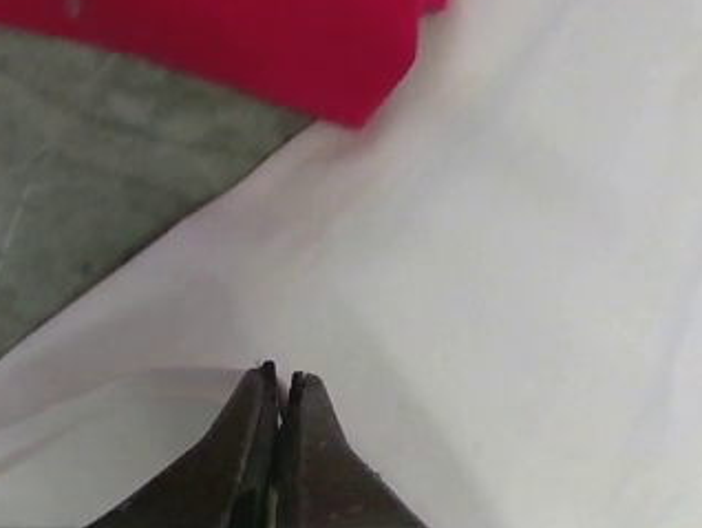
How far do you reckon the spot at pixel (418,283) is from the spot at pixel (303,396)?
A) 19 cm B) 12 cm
B)
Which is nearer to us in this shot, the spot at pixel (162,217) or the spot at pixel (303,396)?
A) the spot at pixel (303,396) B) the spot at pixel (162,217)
A)
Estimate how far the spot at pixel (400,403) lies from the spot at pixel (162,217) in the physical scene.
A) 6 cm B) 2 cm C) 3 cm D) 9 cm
D)
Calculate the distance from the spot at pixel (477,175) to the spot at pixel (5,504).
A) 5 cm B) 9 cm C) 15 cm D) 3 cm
C)
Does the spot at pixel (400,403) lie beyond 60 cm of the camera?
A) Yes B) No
B)
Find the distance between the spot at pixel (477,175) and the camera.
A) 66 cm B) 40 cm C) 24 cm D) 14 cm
C)
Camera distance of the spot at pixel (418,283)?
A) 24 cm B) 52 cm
A)
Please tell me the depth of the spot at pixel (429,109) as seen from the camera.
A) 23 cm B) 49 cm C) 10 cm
A)
